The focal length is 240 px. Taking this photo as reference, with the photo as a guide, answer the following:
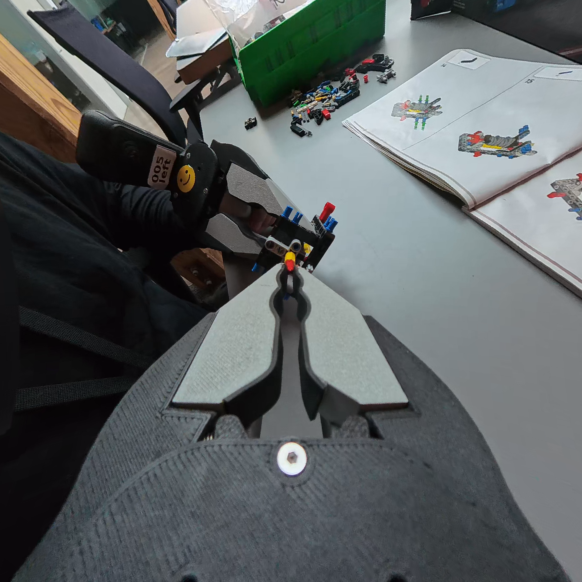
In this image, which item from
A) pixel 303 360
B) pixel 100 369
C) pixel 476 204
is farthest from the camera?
pixel 476 204

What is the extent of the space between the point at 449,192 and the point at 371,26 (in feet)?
1.407

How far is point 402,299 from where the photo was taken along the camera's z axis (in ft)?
0.760

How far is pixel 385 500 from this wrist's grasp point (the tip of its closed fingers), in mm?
122

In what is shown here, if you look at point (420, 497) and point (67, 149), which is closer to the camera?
point (420, 497)

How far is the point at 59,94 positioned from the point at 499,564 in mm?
1178

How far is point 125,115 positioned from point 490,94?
4964 millimetres

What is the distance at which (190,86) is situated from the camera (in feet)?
3.002

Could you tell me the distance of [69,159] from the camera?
726mm

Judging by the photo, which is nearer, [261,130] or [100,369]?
[100,369]

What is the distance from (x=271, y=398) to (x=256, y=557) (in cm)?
3.7

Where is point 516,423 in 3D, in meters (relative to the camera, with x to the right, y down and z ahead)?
(0.152, 0.090, 0.165)

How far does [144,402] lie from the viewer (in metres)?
0.064

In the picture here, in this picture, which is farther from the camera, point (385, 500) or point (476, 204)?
point (476, 204)

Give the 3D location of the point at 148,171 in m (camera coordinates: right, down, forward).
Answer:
(-0.126, -0.105, 0.216)

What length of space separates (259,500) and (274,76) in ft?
2.060

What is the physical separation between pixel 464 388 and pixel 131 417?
8.45 inches

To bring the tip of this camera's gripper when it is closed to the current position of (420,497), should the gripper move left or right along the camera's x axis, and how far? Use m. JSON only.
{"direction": "right", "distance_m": 0.024}

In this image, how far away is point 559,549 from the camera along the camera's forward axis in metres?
0.136

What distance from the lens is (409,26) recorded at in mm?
456

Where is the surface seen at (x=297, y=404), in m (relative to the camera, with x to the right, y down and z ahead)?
(0.006, 0.104, 0.224)

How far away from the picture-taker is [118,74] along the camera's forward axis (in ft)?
3.039

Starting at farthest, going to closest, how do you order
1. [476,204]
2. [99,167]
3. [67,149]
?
1. [67,149]
2. [476,204]
3. [99,167]

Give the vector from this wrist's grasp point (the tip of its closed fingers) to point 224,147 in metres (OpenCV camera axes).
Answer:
(-0.060, -0.116, 0.069)

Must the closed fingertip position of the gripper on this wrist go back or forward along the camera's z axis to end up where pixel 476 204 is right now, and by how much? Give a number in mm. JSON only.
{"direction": "forward", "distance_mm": 85}

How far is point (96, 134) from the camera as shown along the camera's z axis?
6.67 inches

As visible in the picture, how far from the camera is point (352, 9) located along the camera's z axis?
42.7 centimetres
